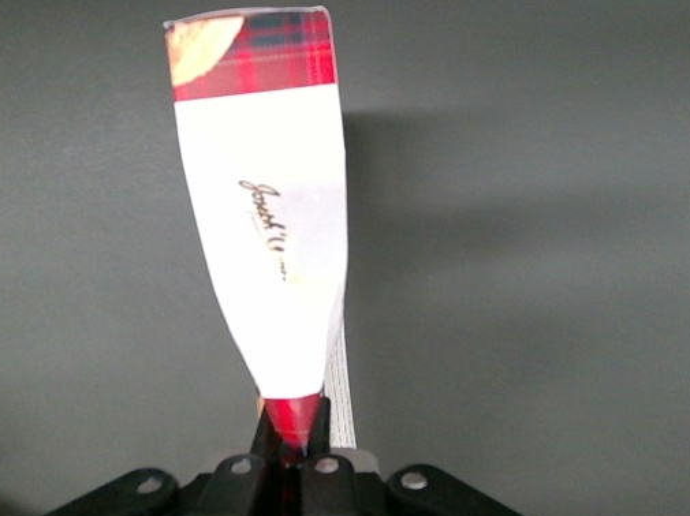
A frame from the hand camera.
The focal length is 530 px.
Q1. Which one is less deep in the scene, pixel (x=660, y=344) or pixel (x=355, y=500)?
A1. I'd say pixel (x=355, y=500).

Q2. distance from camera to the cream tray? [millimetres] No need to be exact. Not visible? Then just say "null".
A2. null

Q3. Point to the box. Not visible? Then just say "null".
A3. (x=263, y=213)

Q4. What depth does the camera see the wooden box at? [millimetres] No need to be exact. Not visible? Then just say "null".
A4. null

